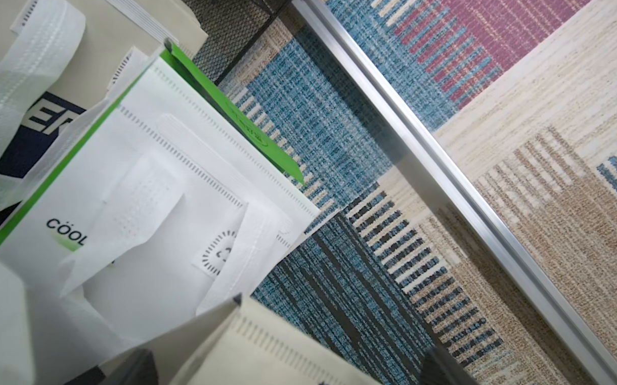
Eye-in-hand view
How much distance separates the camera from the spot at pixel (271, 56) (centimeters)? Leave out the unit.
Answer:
47
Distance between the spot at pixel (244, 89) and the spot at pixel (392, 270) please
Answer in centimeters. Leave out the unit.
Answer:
31
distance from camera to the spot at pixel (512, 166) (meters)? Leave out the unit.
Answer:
0.43
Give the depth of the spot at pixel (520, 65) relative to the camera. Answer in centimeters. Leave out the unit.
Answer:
41
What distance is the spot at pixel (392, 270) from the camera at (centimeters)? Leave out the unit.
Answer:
47
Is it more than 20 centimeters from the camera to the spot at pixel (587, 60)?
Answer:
Yes
